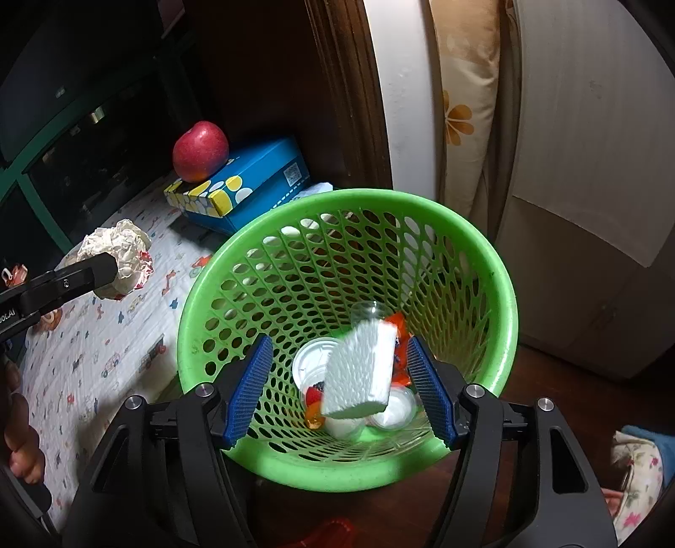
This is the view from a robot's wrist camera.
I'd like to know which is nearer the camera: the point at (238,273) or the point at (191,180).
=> the point at (238,273)
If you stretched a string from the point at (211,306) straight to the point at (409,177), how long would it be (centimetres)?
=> about 46.0 cm
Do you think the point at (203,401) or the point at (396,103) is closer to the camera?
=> the point at (203,401)
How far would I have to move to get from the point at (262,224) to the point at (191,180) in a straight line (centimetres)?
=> about 15.7 cm
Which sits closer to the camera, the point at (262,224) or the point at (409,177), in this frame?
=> the point at (262,224)
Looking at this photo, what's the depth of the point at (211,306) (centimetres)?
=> about 22.5 cm
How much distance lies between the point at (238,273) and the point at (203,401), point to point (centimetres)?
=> about 20.7 cm
